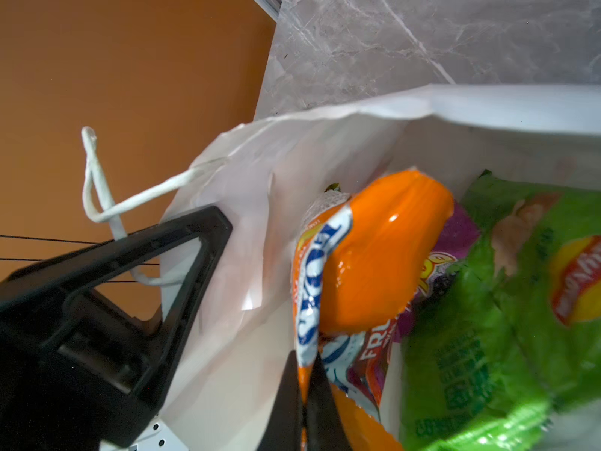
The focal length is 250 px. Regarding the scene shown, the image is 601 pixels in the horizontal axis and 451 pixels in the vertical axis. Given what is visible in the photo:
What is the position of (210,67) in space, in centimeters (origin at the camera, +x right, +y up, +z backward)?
(-20.6, 34.0, -57.4)

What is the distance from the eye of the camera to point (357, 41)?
437 mm

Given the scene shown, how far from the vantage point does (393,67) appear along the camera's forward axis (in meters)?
0.38

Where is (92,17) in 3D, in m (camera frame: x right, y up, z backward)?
(-0.352, 0.330, -0.424)

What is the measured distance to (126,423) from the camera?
0.308ft

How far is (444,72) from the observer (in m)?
0.33

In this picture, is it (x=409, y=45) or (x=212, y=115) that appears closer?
(x=409, y=45)

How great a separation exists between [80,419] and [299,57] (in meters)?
0.60

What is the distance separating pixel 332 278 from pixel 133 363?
3.33 inches

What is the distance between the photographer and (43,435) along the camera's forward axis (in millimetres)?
82

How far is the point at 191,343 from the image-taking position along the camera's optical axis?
0.13 meters

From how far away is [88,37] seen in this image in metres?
0.43

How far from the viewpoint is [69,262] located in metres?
0.09

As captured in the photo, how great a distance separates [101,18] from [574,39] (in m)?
0.67

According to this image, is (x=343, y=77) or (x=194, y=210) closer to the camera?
(x=194, y=210)

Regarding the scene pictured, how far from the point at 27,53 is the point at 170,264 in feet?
1.70

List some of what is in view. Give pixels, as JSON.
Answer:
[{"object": "green packet", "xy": [575, 281]}, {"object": "purple packet", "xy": [458, 235]}, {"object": "bag", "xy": [322, 128]}, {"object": "orange packet", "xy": [381, 253]}]
